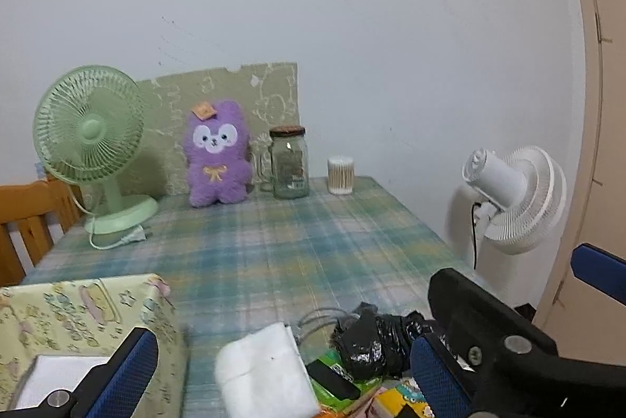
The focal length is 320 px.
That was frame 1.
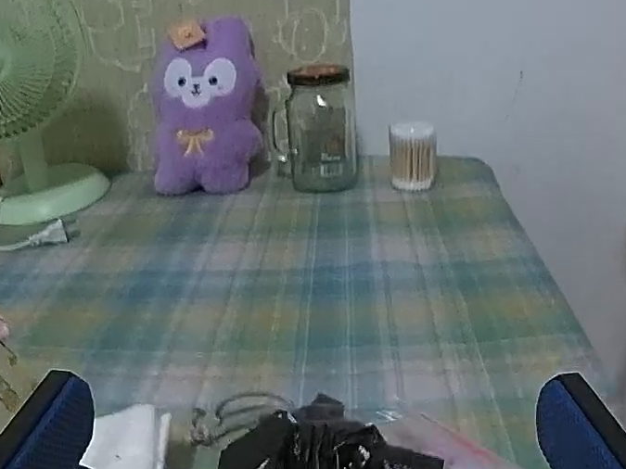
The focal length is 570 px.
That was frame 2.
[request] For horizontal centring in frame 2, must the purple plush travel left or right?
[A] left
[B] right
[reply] [B] right
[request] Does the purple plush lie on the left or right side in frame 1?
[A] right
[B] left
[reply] [B] left
